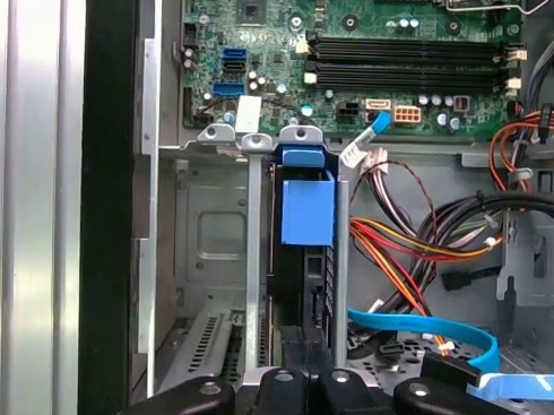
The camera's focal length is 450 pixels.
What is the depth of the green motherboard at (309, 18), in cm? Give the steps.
Real span ≈ 24.1 cm
Edges: (184, 18), (519, 18)
Span in pixels = 519 - 184 = 335 px
Distance = focal length * real span / span in pixels = 450 * 24.1 / 335 = 32.4 cm
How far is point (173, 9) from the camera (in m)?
0.295
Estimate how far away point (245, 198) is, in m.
0.334
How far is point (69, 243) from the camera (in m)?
0.340
